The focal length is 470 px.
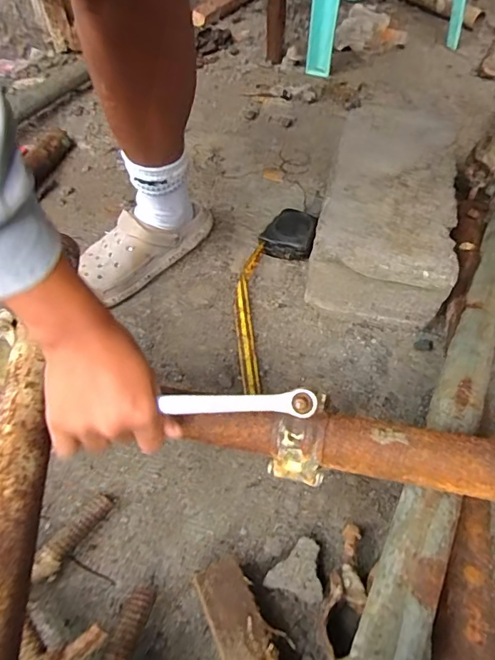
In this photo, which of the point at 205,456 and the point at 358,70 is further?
the point at 358,70

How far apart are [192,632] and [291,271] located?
505 mm

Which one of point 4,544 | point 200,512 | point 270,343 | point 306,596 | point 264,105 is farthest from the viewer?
point 264,105

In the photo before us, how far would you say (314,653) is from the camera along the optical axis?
17.41 inches

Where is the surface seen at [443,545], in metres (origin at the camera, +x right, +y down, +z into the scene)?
(0.159, 0.175, 0.378)

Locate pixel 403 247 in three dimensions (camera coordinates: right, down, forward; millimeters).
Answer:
(201, -106, 603)

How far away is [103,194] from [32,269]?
25.44 inches

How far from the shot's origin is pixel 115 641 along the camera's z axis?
1.428 feet

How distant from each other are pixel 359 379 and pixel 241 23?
1232 mm

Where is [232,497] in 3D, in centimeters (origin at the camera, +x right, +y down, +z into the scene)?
(-1.8, 19.4, 53.8)

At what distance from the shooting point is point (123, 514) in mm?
530

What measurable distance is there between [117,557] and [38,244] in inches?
14.12

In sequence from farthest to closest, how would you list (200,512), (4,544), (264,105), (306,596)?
1. (264,105)
2. (200,512)
3. (306,596)
4. (4,544)

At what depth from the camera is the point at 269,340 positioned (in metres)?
0.670

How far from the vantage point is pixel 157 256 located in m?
0.742

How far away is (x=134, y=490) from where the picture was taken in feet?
1.794

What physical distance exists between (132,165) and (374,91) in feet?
2.406

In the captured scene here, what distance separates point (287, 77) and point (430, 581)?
1.149 metres

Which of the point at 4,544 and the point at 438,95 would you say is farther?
the point at 438,95

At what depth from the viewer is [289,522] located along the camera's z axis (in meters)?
0.520

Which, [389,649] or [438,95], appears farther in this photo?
[438,95]

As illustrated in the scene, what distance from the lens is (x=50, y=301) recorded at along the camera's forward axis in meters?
0.330

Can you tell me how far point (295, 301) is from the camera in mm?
711
